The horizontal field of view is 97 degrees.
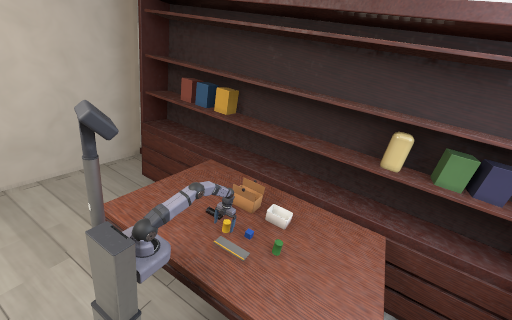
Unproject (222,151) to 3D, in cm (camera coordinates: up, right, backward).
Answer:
(10.2, -40.3, -272.7)

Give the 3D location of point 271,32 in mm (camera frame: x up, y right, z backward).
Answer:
(1230, 149, -2185)

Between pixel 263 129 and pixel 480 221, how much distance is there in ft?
6.74

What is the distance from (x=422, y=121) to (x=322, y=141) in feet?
2.83

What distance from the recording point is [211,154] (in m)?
2.67

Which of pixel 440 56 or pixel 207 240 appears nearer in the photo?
pixel 207 240

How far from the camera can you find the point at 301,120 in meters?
2.44

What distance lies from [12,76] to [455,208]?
14.864ft

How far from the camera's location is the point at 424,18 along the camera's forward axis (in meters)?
1.44

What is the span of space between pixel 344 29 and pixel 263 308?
224.3 cm

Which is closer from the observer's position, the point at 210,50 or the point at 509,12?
the point at 509,12

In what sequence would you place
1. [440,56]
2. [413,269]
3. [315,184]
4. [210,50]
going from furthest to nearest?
[210,50] → [315,184] → [413,269] → [440,56]

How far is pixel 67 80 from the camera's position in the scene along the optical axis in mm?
2812

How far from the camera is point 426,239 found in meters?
1.86

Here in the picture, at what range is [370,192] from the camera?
7.537 ft

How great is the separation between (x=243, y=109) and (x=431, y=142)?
6.251ft

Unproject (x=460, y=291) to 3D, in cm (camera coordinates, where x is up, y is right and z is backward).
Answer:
(-101.3, 157.6, -174.6)

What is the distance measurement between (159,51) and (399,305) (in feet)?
12.61

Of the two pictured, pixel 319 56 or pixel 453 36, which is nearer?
pixel 453 36

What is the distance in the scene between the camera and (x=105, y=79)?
318.1cm

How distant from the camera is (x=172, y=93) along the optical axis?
10.343ft

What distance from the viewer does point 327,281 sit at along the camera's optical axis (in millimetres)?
1389

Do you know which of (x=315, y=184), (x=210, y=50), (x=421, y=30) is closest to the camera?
(x=421, y=30)
